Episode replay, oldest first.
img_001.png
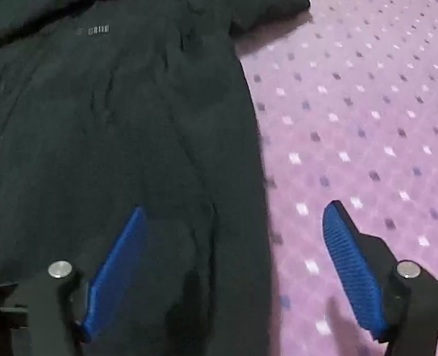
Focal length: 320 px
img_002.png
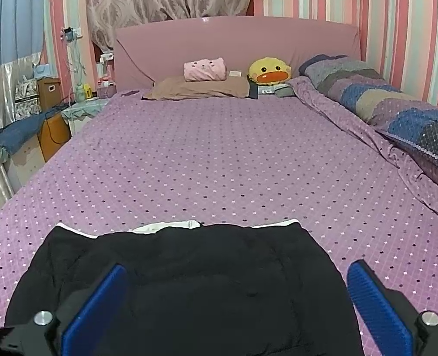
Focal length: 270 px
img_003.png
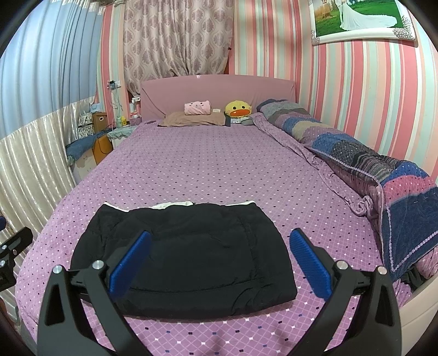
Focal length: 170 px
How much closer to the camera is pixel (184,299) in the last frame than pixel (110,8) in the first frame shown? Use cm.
19.0cm
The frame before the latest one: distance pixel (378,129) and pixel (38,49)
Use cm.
approximately 263.5cm
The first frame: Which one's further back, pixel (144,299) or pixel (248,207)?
pixel (248,207)
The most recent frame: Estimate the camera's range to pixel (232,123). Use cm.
approximately 172.0cm
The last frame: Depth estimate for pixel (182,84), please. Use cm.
approximately 172.6cm
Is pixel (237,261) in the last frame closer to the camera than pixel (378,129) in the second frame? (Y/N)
Y
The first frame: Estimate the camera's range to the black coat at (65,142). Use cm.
approximately 24.6cm
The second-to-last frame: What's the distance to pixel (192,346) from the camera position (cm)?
approximately 25.9cm
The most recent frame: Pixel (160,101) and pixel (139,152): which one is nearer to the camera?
pixel (139,152)
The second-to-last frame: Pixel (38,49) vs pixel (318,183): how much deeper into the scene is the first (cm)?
approximately 105.0cm
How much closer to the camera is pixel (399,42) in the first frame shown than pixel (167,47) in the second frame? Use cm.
140.4cm
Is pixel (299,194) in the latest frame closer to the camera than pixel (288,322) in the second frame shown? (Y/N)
N
